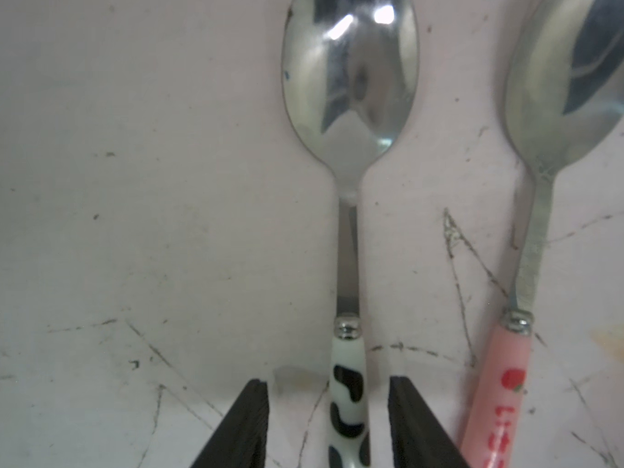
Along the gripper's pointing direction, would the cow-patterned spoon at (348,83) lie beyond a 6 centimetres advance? No
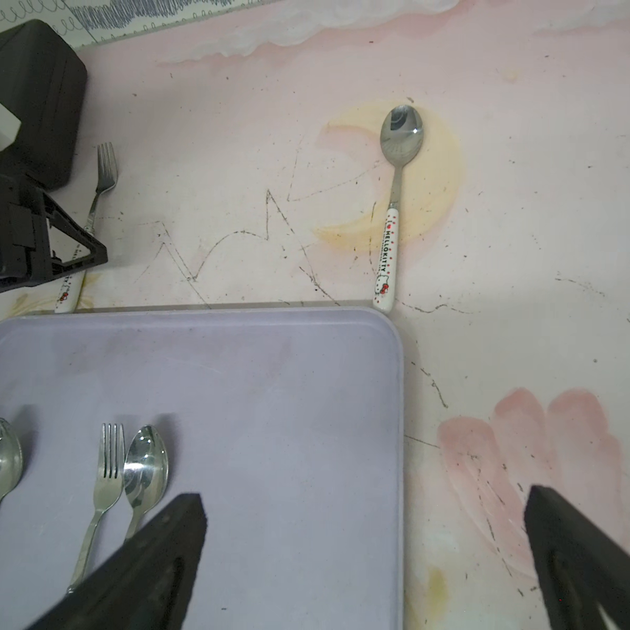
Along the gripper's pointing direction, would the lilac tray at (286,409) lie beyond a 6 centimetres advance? Yes
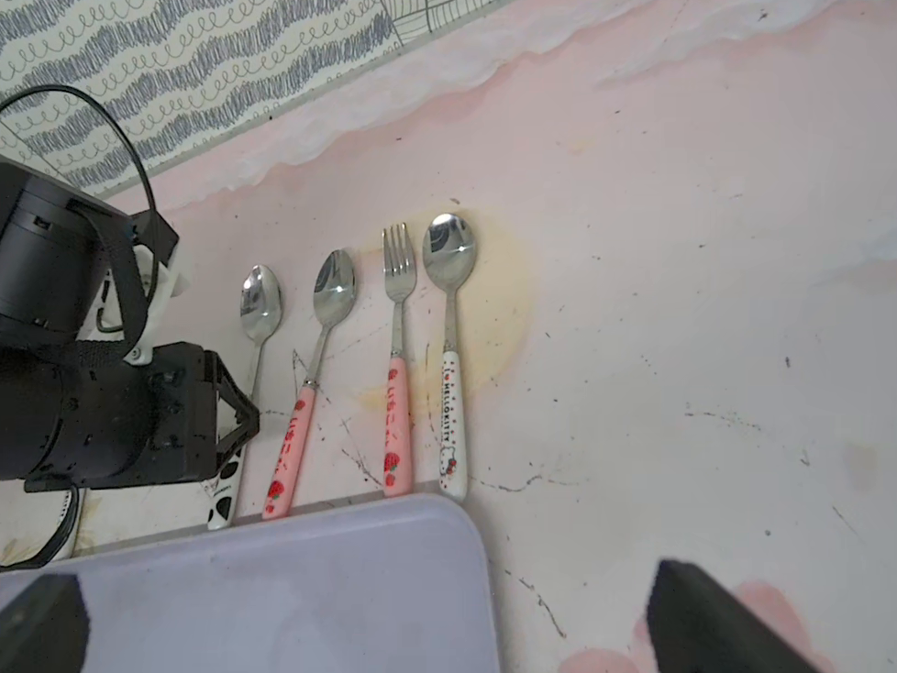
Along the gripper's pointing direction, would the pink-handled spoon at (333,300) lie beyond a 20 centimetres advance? Yes
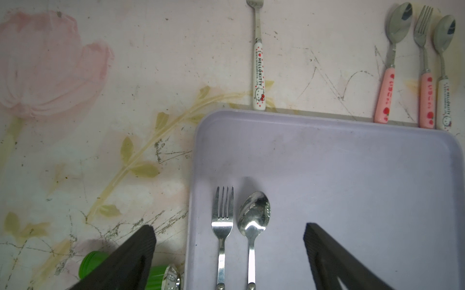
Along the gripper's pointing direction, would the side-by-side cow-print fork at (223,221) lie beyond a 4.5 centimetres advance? Yes
